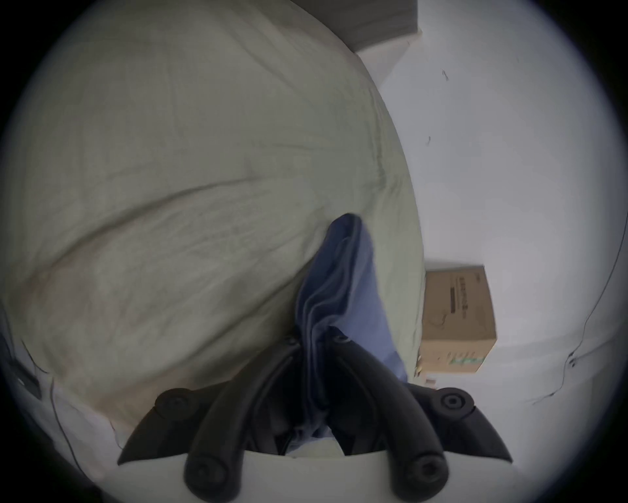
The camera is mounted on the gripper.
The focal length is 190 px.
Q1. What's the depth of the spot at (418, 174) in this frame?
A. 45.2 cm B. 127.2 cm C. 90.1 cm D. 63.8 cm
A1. C. 90.1 cm

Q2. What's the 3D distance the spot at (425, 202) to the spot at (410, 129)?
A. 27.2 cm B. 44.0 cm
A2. B. 44.0 cm

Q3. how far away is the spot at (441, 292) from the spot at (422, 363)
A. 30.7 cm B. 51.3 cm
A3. B. 51.3 cm

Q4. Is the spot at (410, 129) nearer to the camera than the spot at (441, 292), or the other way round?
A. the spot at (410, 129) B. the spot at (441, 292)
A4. A. the spot at (410, 129)

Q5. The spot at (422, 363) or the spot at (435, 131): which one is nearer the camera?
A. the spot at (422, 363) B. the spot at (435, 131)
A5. B. the spot at (435, 131)

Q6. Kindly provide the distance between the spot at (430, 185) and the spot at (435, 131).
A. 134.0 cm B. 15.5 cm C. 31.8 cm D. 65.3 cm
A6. C. 31.8 cm

